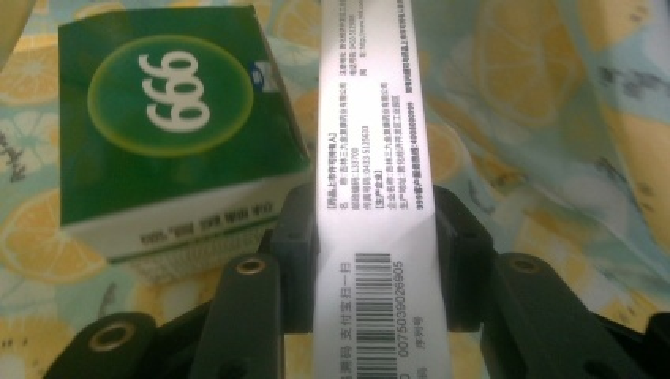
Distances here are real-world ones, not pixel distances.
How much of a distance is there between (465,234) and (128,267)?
4.79 inches

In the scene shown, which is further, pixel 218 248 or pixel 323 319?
pixel 218 248

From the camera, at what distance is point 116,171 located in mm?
106

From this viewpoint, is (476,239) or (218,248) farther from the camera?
(218,248)

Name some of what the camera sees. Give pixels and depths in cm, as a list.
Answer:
- green box (169,119): 11.6 cm
- white box (367,158): 9.1 cm

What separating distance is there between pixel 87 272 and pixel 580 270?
259mm

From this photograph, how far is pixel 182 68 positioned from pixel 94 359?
0.104 meters

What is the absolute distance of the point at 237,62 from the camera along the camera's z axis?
13.1cm

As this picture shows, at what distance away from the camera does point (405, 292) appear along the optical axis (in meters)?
0.078

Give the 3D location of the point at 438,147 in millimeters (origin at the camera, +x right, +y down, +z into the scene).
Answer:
(67, -27, 223)

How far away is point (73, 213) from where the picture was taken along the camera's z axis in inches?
3.89

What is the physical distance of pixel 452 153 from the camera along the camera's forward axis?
0.223 m

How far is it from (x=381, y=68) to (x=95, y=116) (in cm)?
9.5

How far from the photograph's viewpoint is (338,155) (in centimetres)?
9.1

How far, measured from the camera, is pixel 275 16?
0.857 feet

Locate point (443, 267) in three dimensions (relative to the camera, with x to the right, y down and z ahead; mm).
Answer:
(25, 18, 80)

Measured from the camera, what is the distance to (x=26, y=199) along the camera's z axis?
165 millimetres

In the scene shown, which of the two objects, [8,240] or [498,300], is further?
[8,240]
